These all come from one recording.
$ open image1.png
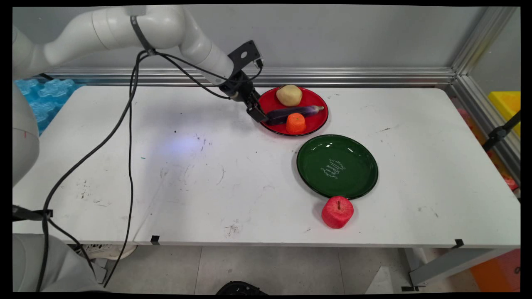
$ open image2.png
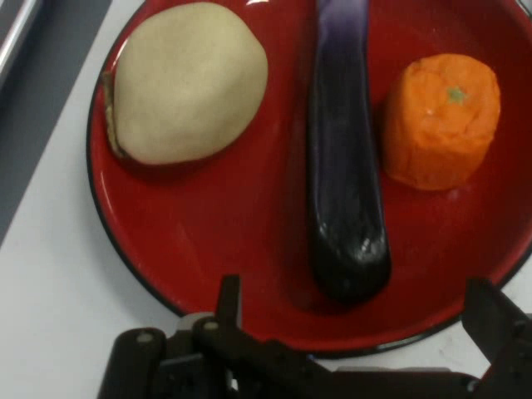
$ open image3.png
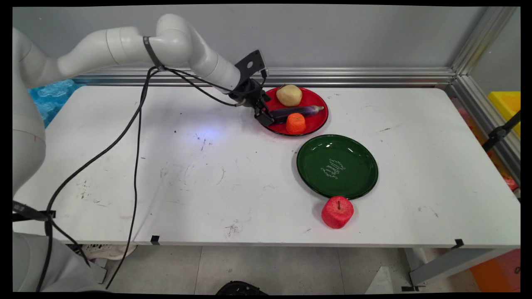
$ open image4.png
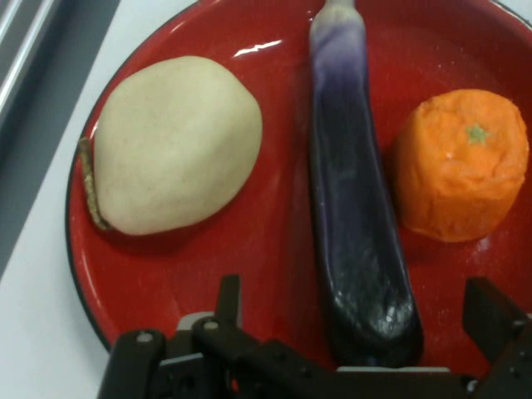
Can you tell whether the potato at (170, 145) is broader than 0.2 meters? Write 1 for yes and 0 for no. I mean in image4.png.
0
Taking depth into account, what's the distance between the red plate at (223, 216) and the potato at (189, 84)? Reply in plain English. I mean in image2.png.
Around 0.078 meters.
